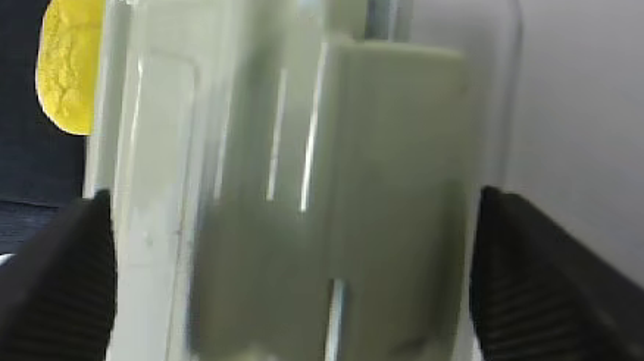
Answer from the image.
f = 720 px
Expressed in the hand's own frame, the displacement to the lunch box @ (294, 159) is 0.0 in right, 0.7 in up and 0.2 in back.
